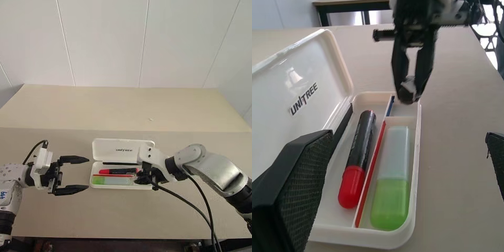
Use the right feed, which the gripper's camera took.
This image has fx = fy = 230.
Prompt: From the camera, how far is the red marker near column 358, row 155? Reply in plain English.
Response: Approximately 19.8 centimeters.

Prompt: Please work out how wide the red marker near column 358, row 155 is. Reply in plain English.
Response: That'd be about 1.6 centimeters.

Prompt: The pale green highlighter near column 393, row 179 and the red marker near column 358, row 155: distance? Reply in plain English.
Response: It comes to 3.9 centimeters.

